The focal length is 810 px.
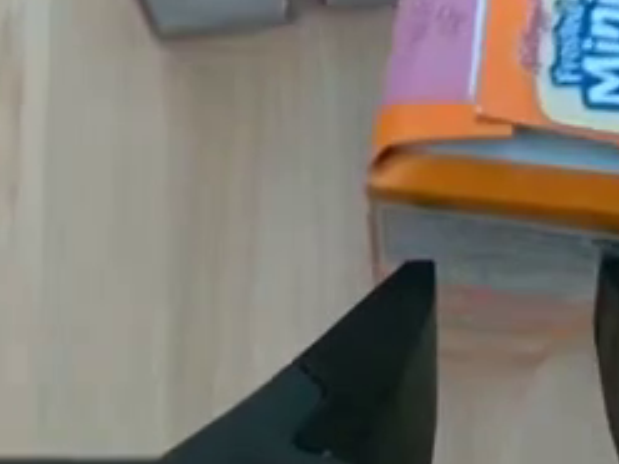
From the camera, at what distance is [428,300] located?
0.091 meters

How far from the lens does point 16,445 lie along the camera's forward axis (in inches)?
14.21

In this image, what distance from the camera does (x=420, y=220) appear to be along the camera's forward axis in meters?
0.110

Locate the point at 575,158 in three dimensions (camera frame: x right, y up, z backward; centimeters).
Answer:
(3.2, 0.9, -9.5)

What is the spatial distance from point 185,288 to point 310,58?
12.3 centimetres

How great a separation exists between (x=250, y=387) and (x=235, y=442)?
29.9 cm

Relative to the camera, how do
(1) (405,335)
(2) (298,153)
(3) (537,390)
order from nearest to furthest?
(1) (405,335) → (3) (537,390) → (2) (298,153)

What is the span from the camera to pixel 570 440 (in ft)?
1.107

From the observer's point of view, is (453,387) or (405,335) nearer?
(405,335)

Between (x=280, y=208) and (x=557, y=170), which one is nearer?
(x=557, y=170)

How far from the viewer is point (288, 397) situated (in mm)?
69

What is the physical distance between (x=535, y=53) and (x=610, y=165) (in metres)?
0.017

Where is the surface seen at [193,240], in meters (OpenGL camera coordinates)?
(-0.050, -0.003, -0.377)

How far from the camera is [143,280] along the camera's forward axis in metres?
0.374

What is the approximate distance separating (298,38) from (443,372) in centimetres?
17.5

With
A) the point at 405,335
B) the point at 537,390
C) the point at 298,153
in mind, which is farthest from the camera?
the point at 298,153

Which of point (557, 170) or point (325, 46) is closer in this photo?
point (557, 170)

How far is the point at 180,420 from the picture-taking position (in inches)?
14.06

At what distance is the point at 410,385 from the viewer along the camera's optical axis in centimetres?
7.7

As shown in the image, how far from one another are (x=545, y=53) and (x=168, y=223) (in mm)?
297

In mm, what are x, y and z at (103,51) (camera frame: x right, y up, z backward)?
(-98, 88, -406)

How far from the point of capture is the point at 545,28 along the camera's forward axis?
9.8cm

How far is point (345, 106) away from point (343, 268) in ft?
0.259
